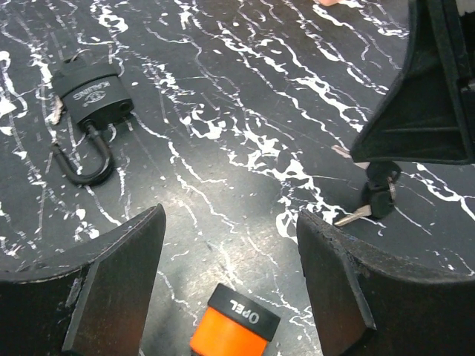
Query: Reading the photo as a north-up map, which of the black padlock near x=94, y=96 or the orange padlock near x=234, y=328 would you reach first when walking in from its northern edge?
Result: The black padlock.
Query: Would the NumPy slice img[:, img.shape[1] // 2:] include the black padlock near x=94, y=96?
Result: No.
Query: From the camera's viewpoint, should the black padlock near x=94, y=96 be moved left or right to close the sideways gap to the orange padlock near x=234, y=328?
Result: Right.
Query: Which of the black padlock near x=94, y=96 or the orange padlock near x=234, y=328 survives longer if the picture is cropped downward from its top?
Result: The orange padlock.
